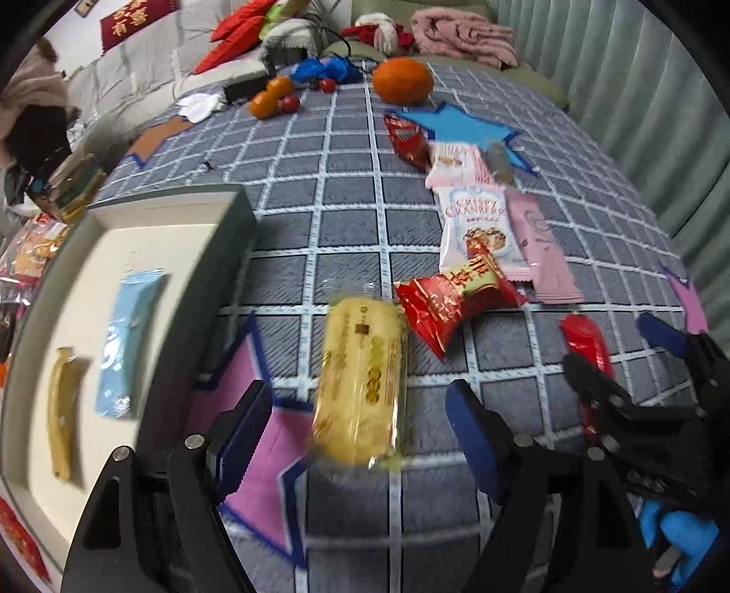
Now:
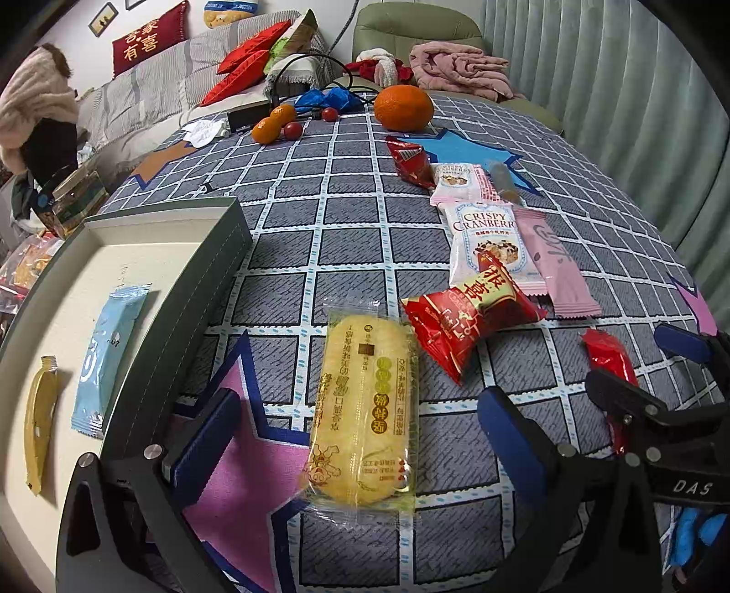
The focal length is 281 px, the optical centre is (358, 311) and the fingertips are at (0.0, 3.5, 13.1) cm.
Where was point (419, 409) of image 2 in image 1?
[407, 382]
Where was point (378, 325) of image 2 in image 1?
[373, 307]
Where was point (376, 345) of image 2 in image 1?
[370, 325]
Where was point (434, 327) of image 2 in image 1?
[422, 309]
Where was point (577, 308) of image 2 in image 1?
[559, 294]
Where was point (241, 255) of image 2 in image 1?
[245, 237]
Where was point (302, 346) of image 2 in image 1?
[305, 324]
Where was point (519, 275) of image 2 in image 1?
[505, 261]
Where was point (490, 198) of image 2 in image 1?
[484, 181]
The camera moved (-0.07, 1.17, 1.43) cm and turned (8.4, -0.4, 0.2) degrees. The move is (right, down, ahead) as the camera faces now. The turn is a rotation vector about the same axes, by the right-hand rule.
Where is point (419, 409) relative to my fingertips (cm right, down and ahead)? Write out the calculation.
In image 1: (407, 382)
Lens distortion: too large to triangulate
Depth by eye ~ 10.9 cm
Right of the camera ~ 2.5 cm
Down from the camera ~ 4.0 cm
From the fingertips = (right, down, depth) - fingertips = (2.5, 4.0, 10.9) - (0.0, 3.5, 13.1) = (2.5, 0.5, -2.2) cm
Is that point where the fingertips would close? maybe
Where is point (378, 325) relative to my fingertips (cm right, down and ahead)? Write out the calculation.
In image 1: (373, 307)
Lens distortion: small
Without the rotation = (373, 307) rotated by (-8.4, 0.4, -0.2) degrees = (375, 348)
Parallax in y = 348 - 325 = 23 px
Pixels from centre = 348 - 311 = 37 px
Depth = (focal length * move down - pixels from centre * move ahead) / parallax = (281 * 1.17 - 37 * 1.43) / 23 = (328.77 - 52.91) / 23 = 275.86 / 23 = 12.0 cm
Right of the camera = (x - centre x) * depth / focal length = (378 - 358) * 12.0 / 281 = 0.9 cm
Down from the camera = (y - centre y) * depth / focal length = (325 - 311) * 12.0 / 281 = 0.6 cm
From the fingertips = (right, down, depth) - fingertips = (0.9, 0.6, 12.0) - (0.0, 3.5, 13.1) = (0.9, -2.9, -1.1) cm
Is that point where the fingertips would close? no
